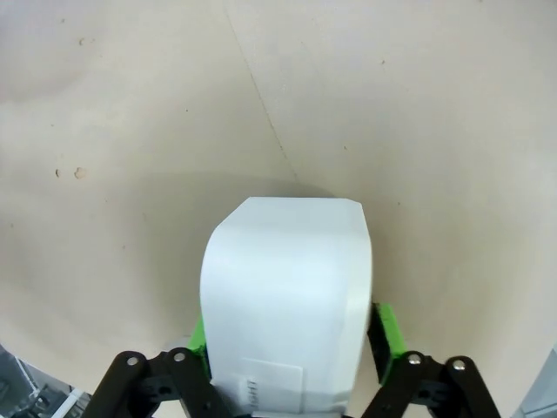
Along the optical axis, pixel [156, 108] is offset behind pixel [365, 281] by 6.6 centimetres.
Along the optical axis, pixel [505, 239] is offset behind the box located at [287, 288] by 5.7 centimetres.
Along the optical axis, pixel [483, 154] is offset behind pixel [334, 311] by 4.9 centimetres.
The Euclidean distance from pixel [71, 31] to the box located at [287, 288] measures 18.8 centimetres.
